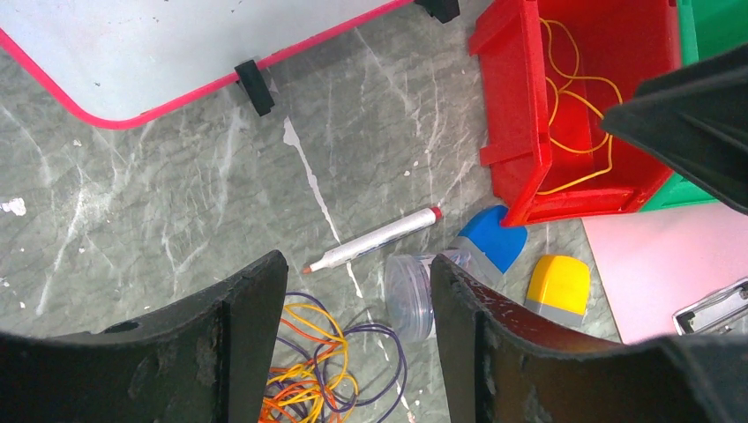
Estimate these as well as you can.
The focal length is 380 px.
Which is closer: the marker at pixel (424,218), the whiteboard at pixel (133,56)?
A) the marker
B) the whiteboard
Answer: B)
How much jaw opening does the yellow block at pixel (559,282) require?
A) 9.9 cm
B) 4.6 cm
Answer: B)
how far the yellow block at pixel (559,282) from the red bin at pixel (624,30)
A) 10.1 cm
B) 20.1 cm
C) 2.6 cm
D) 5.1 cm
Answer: B)
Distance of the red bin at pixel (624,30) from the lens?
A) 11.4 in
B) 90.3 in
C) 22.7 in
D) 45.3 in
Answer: A)
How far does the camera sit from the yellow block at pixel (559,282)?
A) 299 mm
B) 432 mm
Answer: A)
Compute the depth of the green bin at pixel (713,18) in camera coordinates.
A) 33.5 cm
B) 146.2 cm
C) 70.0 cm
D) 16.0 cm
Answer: A)
